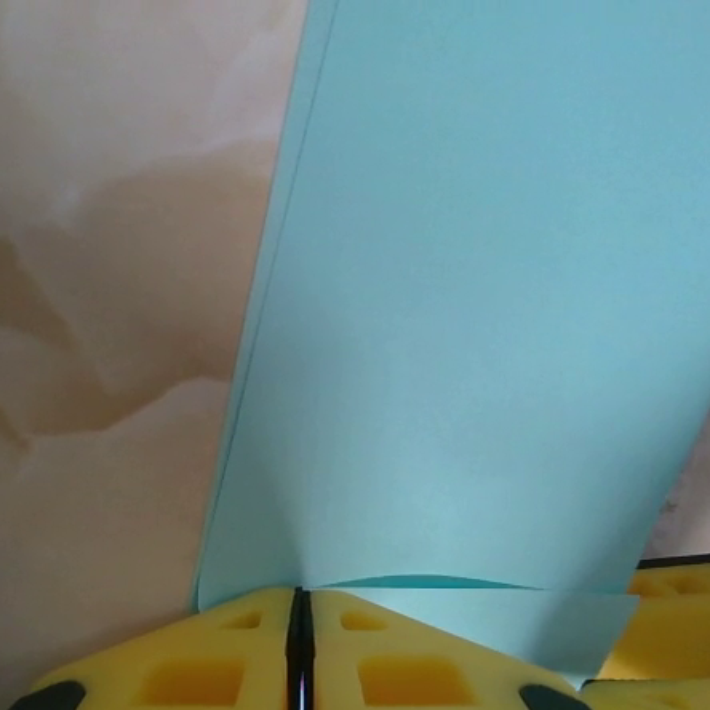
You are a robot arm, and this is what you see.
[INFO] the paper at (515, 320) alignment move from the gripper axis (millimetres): 33 to the right / 39 up
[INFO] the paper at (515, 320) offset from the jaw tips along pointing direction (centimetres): 2.3
